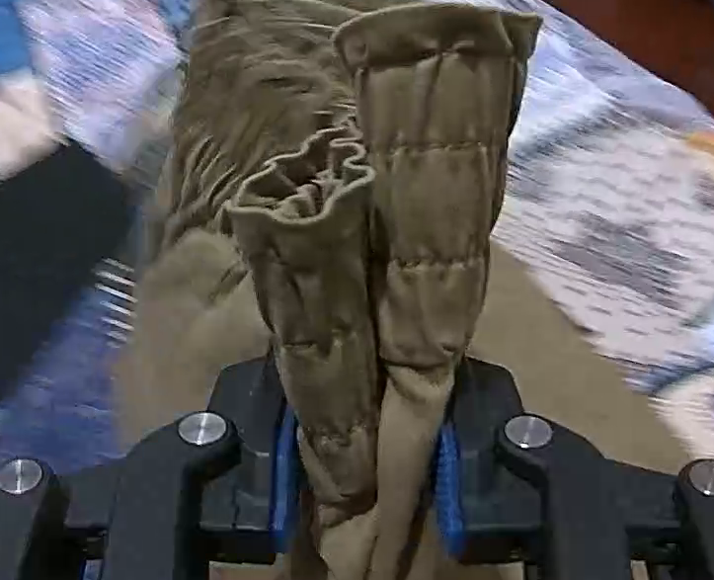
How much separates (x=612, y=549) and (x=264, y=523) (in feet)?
0.136

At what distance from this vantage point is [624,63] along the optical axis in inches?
22.40

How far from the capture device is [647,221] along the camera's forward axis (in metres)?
0.420

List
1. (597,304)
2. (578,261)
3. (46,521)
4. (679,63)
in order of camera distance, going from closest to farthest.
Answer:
(46,521) < (597,304) < (578,261) < (679,63)

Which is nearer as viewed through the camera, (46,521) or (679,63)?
(46,521)

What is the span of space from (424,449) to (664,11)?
6.379 feet

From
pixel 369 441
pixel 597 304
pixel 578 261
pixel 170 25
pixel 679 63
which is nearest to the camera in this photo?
pixel 369 441

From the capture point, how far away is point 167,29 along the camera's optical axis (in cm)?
66.9

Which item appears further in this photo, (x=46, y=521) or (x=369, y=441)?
(x=369, y=441)

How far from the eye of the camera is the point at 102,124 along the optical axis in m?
0.585

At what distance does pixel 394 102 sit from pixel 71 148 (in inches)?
22.32

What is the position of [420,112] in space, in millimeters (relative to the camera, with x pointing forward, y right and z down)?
(70, 8, -21)

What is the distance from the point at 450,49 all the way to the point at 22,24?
76.3 centimetres

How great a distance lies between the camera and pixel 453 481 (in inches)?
3.06

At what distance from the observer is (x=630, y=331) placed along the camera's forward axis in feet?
0.994

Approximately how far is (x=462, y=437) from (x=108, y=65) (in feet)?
2.258

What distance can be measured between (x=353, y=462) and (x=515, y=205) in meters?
0.409

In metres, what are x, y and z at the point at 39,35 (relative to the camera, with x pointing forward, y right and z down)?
(0.623, -0.397, -0.294)

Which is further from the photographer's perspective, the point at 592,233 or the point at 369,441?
the point at 592,233

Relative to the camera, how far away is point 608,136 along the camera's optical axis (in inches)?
18.57

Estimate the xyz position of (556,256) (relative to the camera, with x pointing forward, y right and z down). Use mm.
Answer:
(394, 134, -20)

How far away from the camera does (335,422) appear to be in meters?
0.084

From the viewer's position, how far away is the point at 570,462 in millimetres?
74
